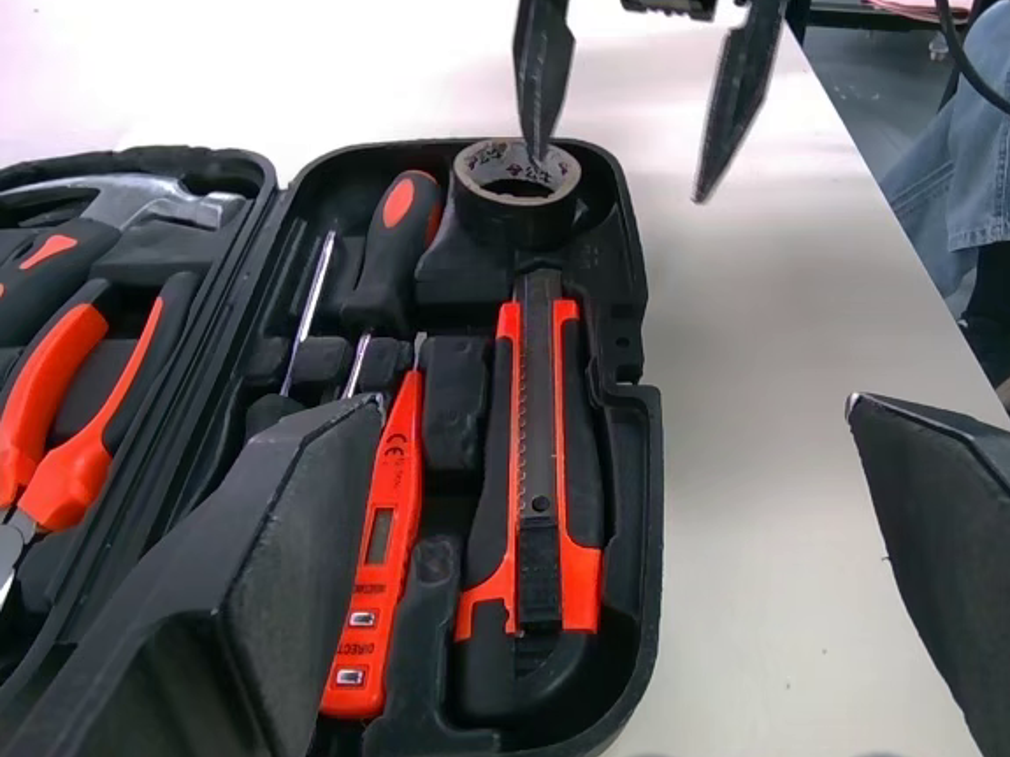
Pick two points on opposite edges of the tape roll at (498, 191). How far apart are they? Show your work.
True size ≈ 4.7 cm
Edge pixels: (454, 186), (576, 202)
Size in the image = √((576 - 454)² + (202 - 186)²) = 123 px
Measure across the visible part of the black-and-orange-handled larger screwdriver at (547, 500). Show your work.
True size ≈ 3.5 cm
Edge pixels: (481, 491), (603, 508)
Size in the image = √((603 - 481)² + (508 - 491)²) = 123 px
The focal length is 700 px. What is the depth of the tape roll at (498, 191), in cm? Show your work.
Distance = focal length × true size / size in the image = 700 × 4.7 / 123 = 26.7 cm
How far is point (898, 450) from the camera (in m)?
0.090
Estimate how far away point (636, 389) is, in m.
0.212
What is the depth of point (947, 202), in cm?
90.6
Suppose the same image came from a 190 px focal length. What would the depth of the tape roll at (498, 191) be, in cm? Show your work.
Distance = focal length × true size / size in the image = 190 × 4.7 / 123 = 7.3 cm
